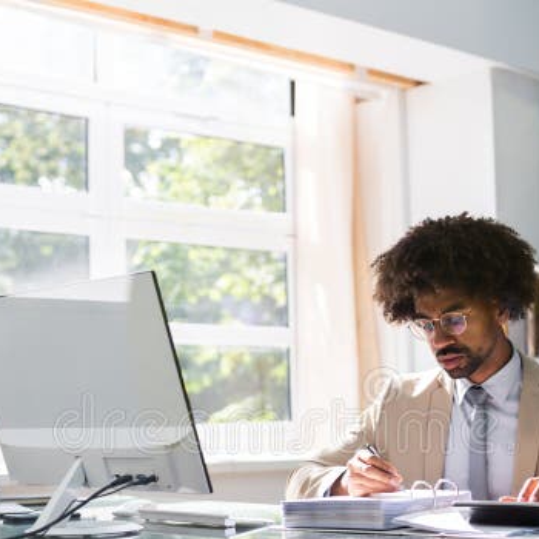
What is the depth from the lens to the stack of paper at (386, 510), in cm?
183.3
